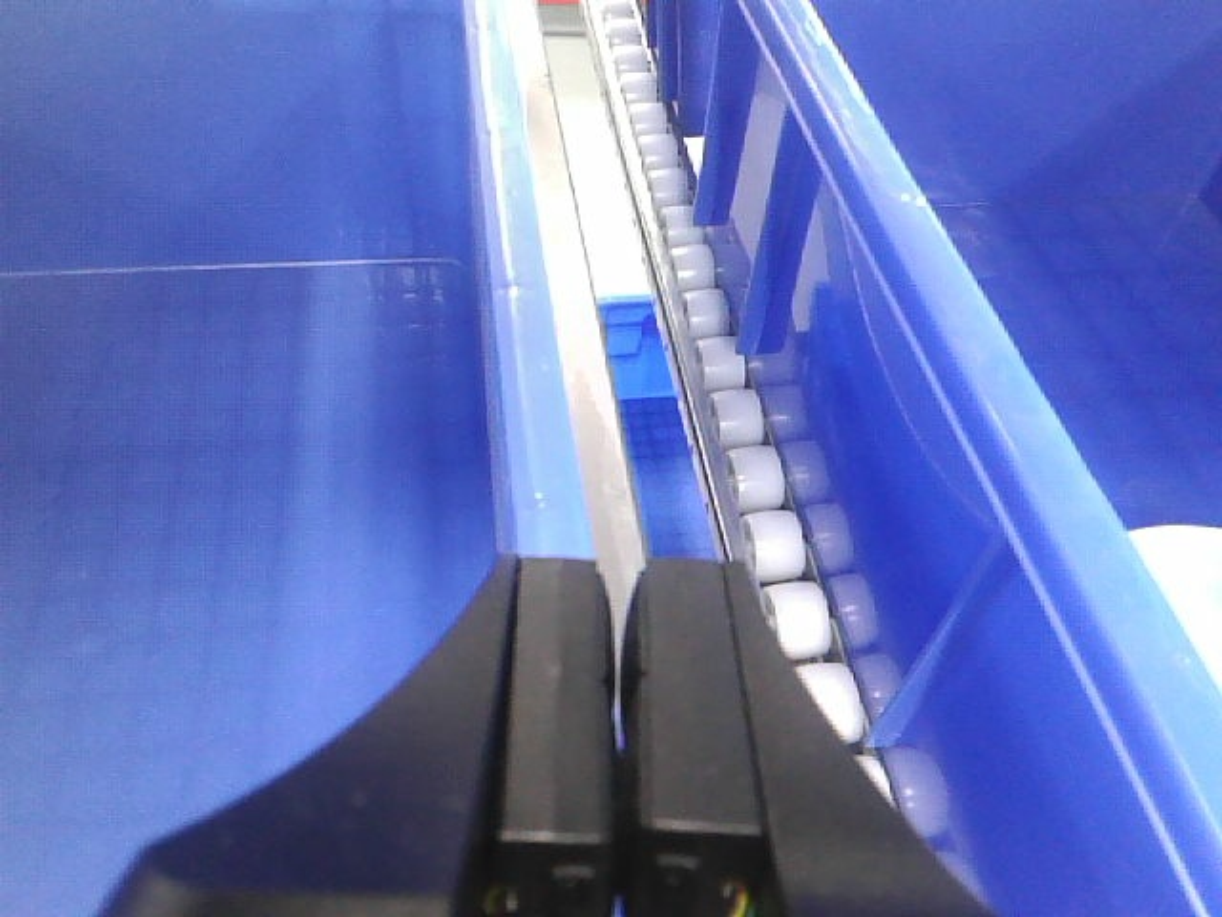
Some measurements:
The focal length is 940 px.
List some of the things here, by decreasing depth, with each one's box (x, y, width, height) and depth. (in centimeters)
1. white round object: [611, 44, 40, 31]; 70.6 cm
2. white round object: [619, 71, 40, 32]; 67.5 cm
3. white round object: [638, 132, 42, 42]; 62.4 cm
4. white round object: [659, 204, 36, 25]; 57.2 cm
5. white round object: [670, 241, 46, 51]; 54.2 cm
6. blue plastic bin: [697, 0, 525, 917]; 51.6 cm
7. white roller: [682, 287, 47, 53]; 51.4 cm
8. white round object: [695, 336, 50, 56]; 48.6 cm
9. white round object: [710, 388, 56, 61]; 46.6 cm
10. white round object: [727, 445, 58, 69]; 44.4 cm
11. blue plastic bin: [0, 0, 592, 917]; 42.5 cm
12. white round object: [741, 510, 65, 75]; 41.7 cm
13. white round object: [762, 581, 70, 80]; 39.7 cm
14. white round object: [783, 439, 48, 65]; 39.6 cm
15. white round object: [804, 502, 49, 73]; 38.1 cm
16. white round object: [796, 663, 71, 80]; 37.6 cm
17. white round object: [827, 573, 51, 77]; 36.3 cm
18. white round object: [855, 755, 40, 51]; 35.2 cm
19. white round object: [853, 653, 48, 67]; 34.9 cm
20. white round object: [882, 747, 67, 92]; 31.3 cm

